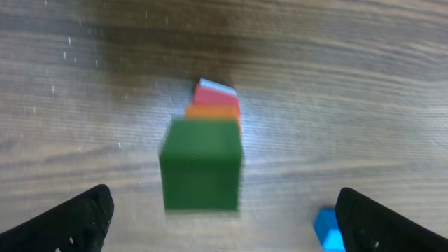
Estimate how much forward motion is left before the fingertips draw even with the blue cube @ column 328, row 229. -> Around 6.7 cm forward.
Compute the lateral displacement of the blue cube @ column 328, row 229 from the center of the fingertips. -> About 9.4 cm to the right.
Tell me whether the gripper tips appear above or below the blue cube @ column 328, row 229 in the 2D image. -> In the 2D image, the gripper tips are above the blue cube @ column 328, row 229.
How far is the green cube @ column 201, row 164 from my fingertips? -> The gap is 3.3 cm.
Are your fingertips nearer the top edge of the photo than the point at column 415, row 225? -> Yes.
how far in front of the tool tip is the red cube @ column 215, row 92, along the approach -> About 6.9 cm.
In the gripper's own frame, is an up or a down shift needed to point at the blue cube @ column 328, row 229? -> The gripper should go down.
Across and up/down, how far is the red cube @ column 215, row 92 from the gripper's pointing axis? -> Shift 0.6 cm to the left and 2.4 cm up.
